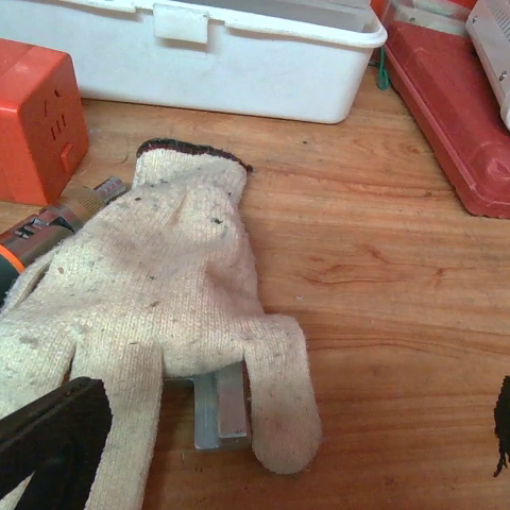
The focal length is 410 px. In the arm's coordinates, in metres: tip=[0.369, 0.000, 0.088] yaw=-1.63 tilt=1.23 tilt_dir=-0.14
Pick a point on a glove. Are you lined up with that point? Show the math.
Glove: pixel (147, 296)
Spot straight below the gripper: (259, 482)
Offset right in the image ≈ -0.049 m
Offset up in the image ≈ 0.048 m
Image right, in the arm's axes = (cos(yaw), sin(yaw)) = (cos(-1.63), sin(-1.63)) = (-0.059, -0.998)
Image up, in the arm's axes = (-sin(yaw), cos(yaw)) = (0.998, -0.059)
Move = offset right · image right + offset up · image up = -0.049 · (-0.059, -0.998) + 0.048 · (0.998, -0.059) = (0.051, 0.046) m
New position = tip + move = (0.369, 0.000) + (0.051, 0.046) = (0.420, 0.046) m
Length of the move = √(0.051² + 0.046²) = 0.069 m
Lined up (within 0.02 m)? 0.069 ≥ 0.02, so no
